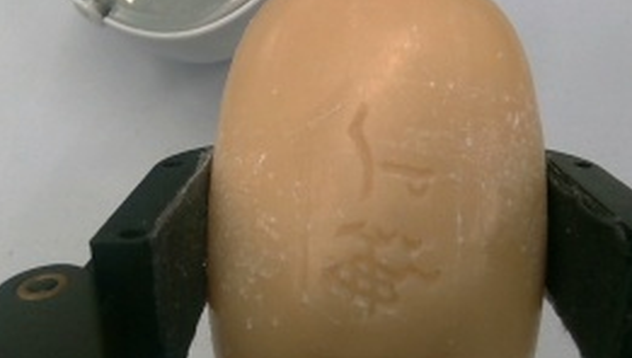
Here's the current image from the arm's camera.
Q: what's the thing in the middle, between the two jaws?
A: a tan-orange soap bar
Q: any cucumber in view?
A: No, there's no cucumber in view.
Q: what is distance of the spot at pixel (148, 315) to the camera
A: 74 mm from the camera.
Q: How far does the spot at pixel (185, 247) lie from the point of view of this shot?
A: I'd say 84 mm.
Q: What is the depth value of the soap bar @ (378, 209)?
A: 77 mm from the camera.
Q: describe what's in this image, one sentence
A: A tan-orange soap bar with engraved characters sits between two black gripper jaws over a pale surface, with part of a round, pale-rimmed object at the top left.
